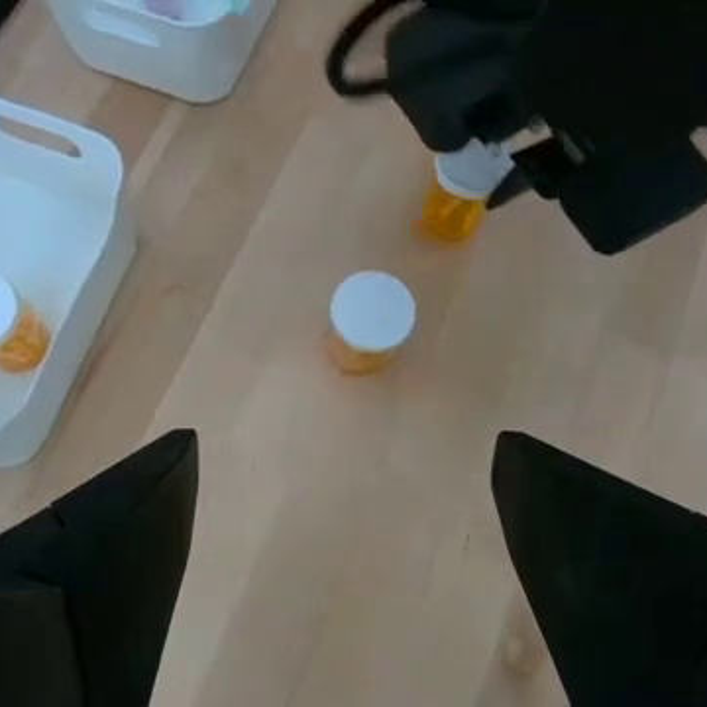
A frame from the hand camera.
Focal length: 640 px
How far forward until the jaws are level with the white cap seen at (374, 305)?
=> 9.6 inches
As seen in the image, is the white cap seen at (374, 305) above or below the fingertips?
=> above
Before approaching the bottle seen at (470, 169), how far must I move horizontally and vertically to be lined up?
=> right by 3.7 inches and up by 1.3 inches
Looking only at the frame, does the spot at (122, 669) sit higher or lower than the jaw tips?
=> lower
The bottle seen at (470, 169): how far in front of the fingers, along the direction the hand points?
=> 11.1 inches
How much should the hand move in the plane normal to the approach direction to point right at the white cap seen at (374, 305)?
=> right by 1.5 inches and down by 1.4 inches
